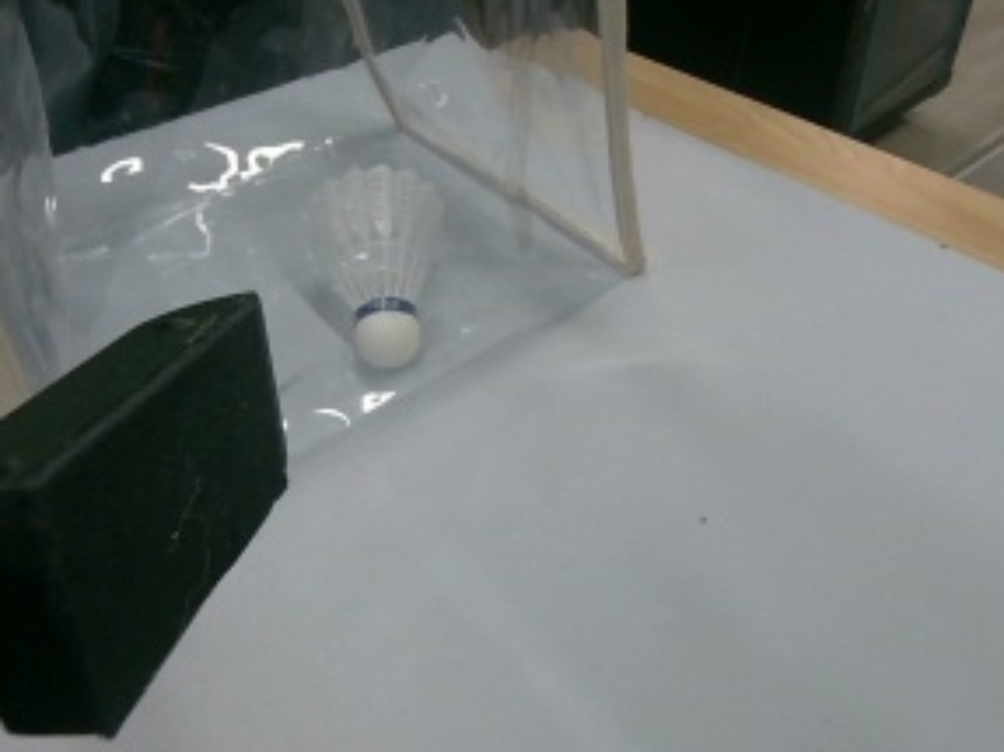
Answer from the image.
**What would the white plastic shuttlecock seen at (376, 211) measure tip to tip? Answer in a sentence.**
The real-world length of the white plastic shuttlecock seen at (376, 211) comes to approximately 7.9 centimeters.

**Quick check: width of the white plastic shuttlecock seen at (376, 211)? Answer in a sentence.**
The physical width of the white plastic shuttlecock seen at (376, 211) comes out to 4.8 centimeters.

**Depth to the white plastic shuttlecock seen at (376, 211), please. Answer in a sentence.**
By my estimate, the white plastic shuttlecock seen at (376, 211) is 31.4 centimeters from the camera.

